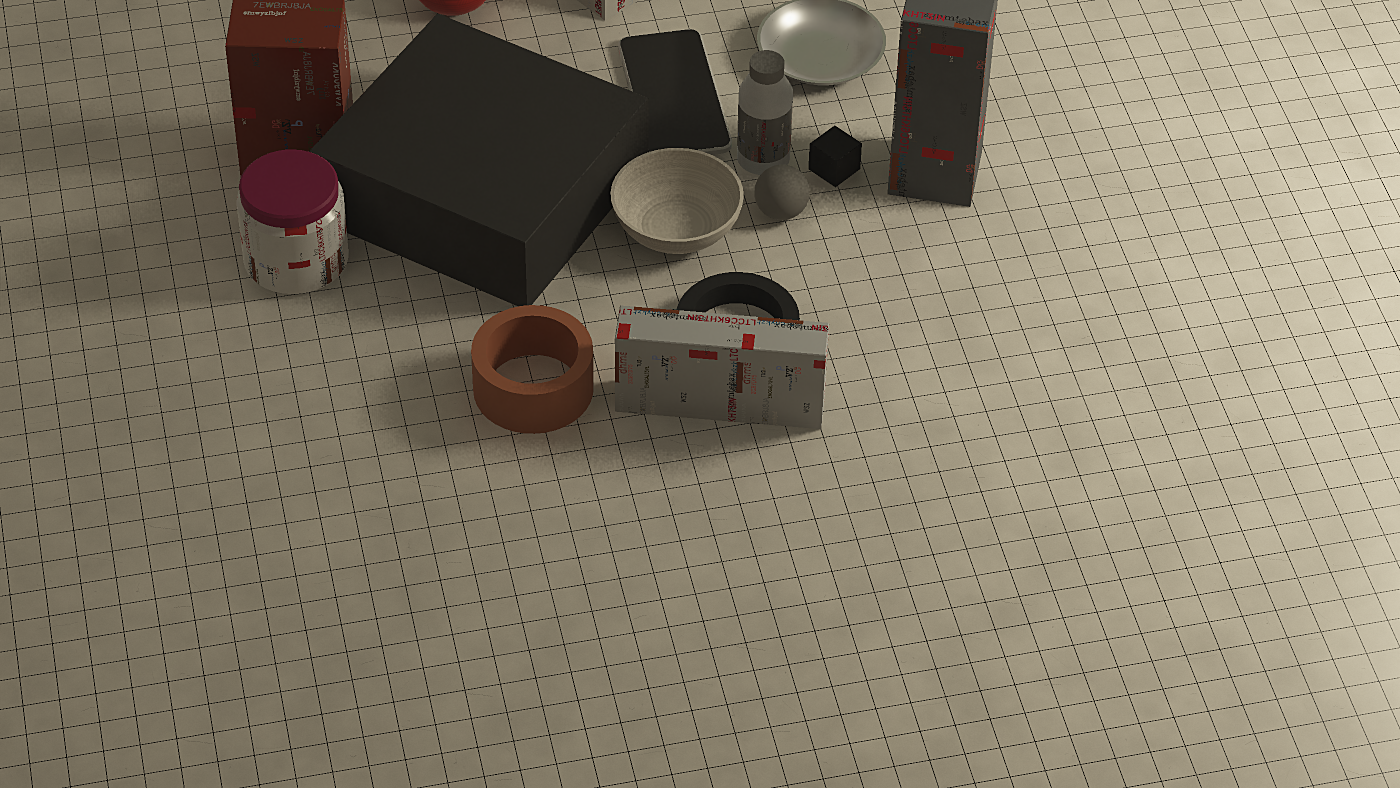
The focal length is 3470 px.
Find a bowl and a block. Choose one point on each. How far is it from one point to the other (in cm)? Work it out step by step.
Bowl: pixel (823, 40), depth ≈ 317.0 cm
Block: pixel (835, 156), depth ≈ 302.8 cm
Gap across the image ≈ 11.6 cm
Depth gap = 317.0 − 302.8 = 14.2 cm
Distance = √(gap across the image² + depth gap²) = √(11.6² + 14.2²) = 18.3 cm
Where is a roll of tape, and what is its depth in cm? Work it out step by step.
Location: (536, 398)
Edges: (530, 305), (534, 433)
Size in pixels = √((534 − 530)² + (433 − 305)²) = 128 px
True size ≈ 11.1 cm
Distance = focal length × true size / size in pixels = 3470 × 11.1 / 128 = 300.9 cm
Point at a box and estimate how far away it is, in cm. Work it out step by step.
Location: (720, 367)
Edges: (615, 358), (825, 376)
Size in pixels = √((825 − 615)² + (376 − 358)²) = 211 px
True size ≈ 17.1 cm
Distance = focal length × true size / size in pixels = 3470 × 17.1 / 211 = 281.2 cm
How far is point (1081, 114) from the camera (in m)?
3.115
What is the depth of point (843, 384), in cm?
289.3
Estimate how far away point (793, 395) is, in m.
2.831
